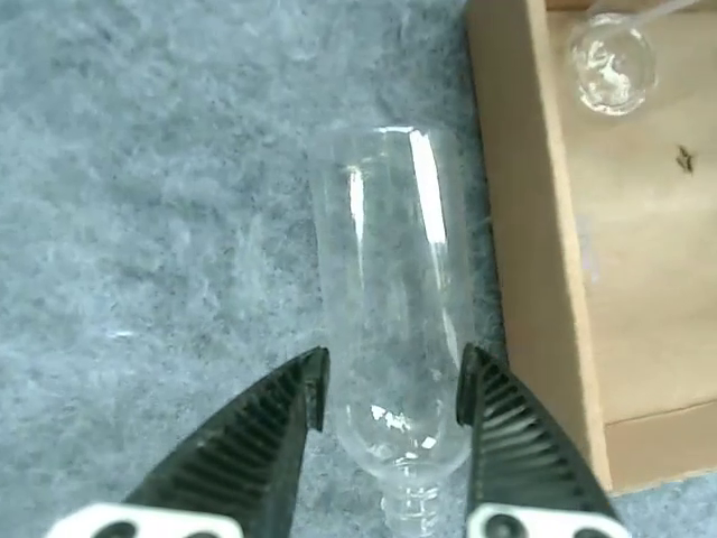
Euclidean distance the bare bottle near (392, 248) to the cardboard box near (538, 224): 4.6 cm
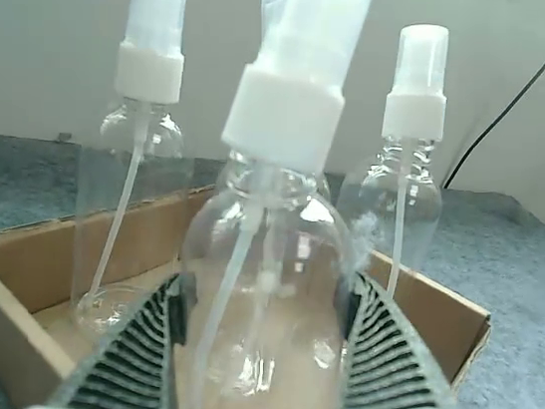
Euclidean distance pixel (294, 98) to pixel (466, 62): 41.7 cm
